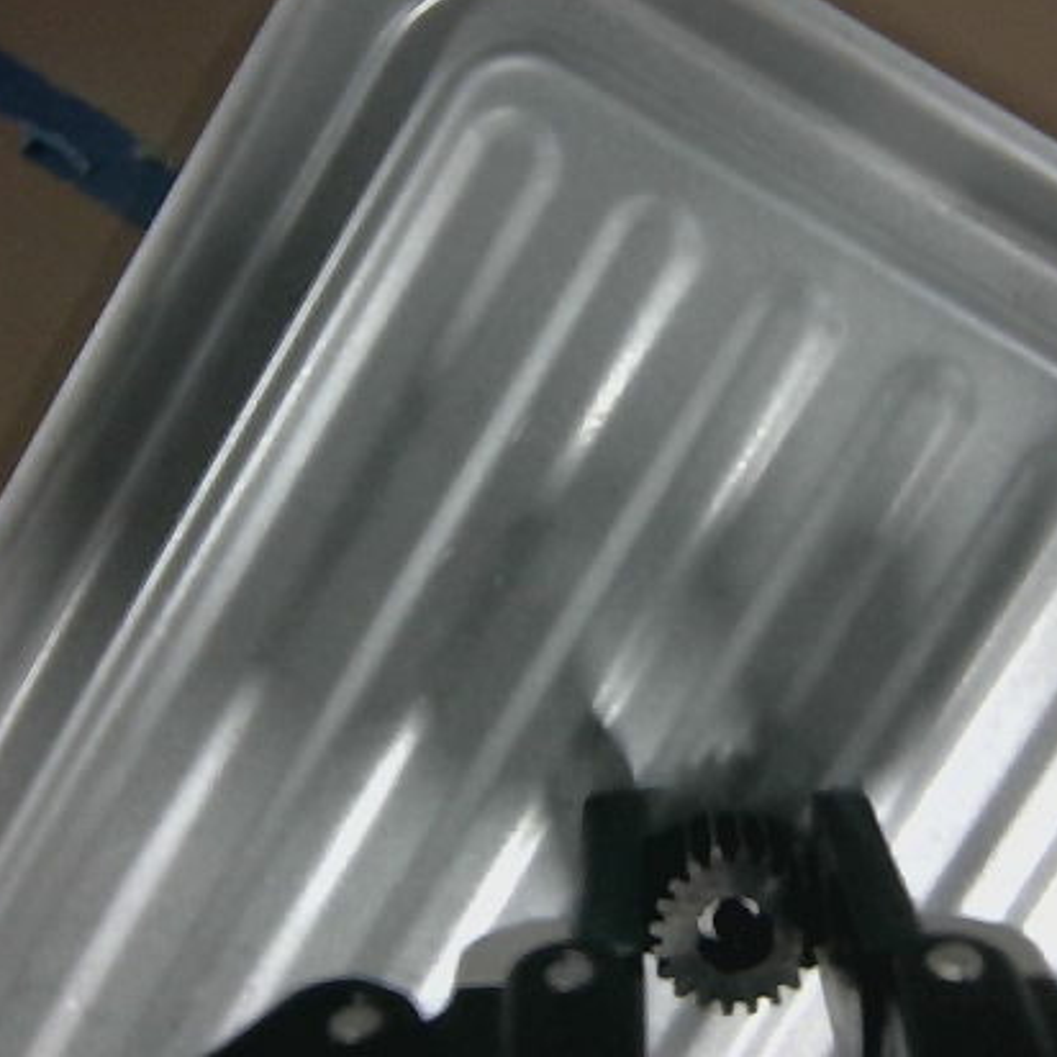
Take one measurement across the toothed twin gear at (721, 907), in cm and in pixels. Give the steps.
Physical span ≈ 1.9 cm
Edges: (709, 848), (740, 1002)
Span in the image = sqrt((740 - 709)^2 + (1002 - 848)^2) = 157 px
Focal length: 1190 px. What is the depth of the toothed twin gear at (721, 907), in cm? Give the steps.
Depth = focal length * physical span / span in the image = 1190 * 1.9 / 157 = 14.4 cm
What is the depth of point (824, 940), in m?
0.145
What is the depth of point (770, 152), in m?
0.145
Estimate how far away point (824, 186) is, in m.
0.146
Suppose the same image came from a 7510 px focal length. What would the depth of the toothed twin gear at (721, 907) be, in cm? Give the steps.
Depth = focal length * physical span / span in the image = 7510 * 1.9 / 157 = 90.9 cm
